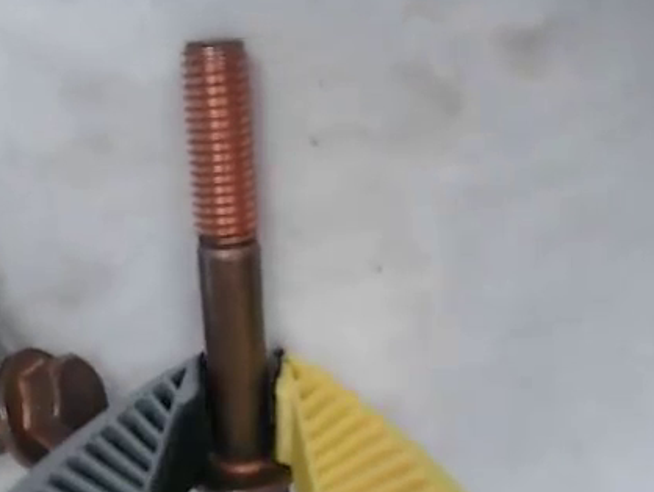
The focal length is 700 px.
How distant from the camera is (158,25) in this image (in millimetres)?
106

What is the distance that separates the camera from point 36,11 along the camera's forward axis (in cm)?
10.4

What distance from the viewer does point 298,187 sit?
114 mm

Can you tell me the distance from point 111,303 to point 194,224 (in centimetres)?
2.1

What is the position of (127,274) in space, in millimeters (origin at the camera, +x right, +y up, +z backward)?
(-34, -5, -118)

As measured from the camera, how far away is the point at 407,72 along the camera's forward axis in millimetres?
110

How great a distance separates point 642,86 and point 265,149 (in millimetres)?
57

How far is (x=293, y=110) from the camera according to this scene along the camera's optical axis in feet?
0.363

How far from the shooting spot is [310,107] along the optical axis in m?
0.111

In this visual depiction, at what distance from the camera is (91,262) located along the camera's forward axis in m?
0.117

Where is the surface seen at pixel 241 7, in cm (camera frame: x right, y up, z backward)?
(-1.3, 3.5, -10.6)

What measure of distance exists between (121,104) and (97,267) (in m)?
0.028

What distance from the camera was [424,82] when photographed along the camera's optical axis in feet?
0.362

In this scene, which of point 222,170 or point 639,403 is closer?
point 222,170

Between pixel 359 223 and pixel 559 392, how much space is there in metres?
0.047

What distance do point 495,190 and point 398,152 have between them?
0.017m

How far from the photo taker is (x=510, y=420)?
129 mm

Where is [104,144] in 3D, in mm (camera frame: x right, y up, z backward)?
(-36, 16, -111)

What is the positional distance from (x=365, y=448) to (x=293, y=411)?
0.56 inches
